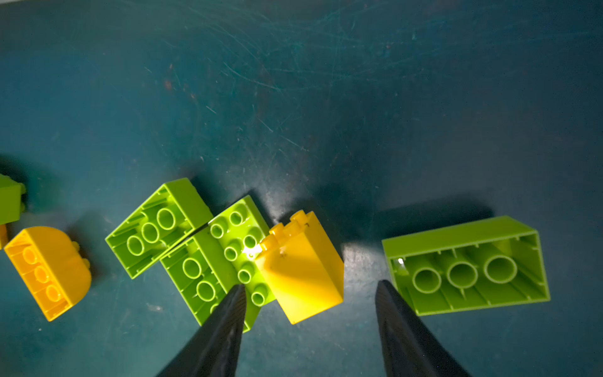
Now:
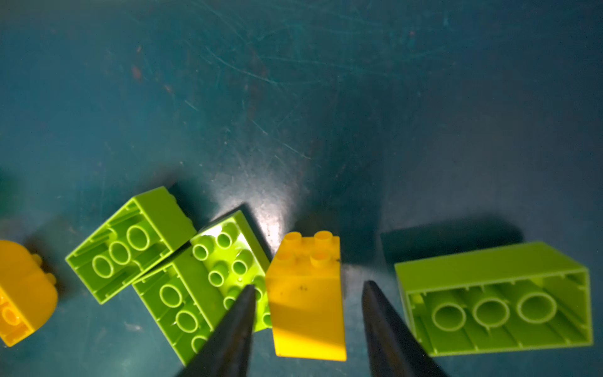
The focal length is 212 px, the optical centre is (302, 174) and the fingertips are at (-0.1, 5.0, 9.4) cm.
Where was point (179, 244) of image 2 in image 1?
[200, 224]
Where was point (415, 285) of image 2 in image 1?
[396, 252]
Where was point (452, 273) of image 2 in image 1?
[428, 241]
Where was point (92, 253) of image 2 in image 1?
[127, 234]
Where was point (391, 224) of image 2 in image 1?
[379, 205]
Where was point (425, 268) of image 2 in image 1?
[407, 240]
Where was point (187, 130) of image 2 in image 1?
[207, 130]
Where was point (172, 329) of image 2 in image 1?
[193, 300]
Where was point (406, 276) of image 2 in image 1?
[389, 246]
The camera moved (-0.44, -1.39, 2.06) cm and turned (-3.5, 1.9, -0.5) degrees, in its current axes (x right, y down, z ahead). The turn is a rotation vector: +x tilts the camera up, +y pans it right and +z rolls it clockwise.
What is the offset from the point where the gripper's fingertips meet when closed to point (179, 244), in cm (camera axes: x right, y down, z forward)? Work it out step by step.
Same point in image 1: (200, 224)
Lens distortion: small
Without the rotation = (200, 224) rotated by (3.5, -1.9, 0.5) degrees = (192, 210)
Shift in y = 210 - 244 = -34 px
Pixels from centre = 210 - 174 = 36 px
Depth = (focal length × move down - pixels from centre × move ahead) / shift = (212 × (-1.39) - 36 × 2.06) / (-34) = (-294.68 - 74.16) / (-34) = -368.84 / (-34) = 10.8 cm
Right of the camera ≈ -6.2 cm
Down from the camera ≈ 3.4 cm
Offset = (right, down, depth) - fingertips = (-6.2, 3.4, 10.8) - (-0.1, 5.0, 9.4) = (-6.1, -1.6, 1.4) cm
Between the fingers? no
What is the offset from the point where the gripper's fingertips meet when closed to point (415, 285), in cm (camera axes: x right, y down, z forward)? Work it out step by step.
Same point in image 1: (396, 252)
Lens distortion: small
Without the rotation = (396, 252) rotated by (3.5, -1.9, 0.5) degrees = (385, 237)
Shift in y = 237 - 285 = -48 px
Pixels from centre = 237 - 174 = 63 px
Depth = (focal length × move down - pixels from centre × move ahead) / shift = (212 × (-1.39) - 63 × 2.06) / (-48) = (-294.68 - 129.78) / (-48) = -424.46 / (-48) = 8.8 cm
Right of the camera ≈ 4.7 cm
Down from the camera ≈ 4.4 cm
Offset = (right, down, depth) - fingertips = (4.7, 4.4, 8.8) - (-0.1, 5.0, 9.4) = (4.8, -0.6, -0.6) cm
Between the fingers? maybe
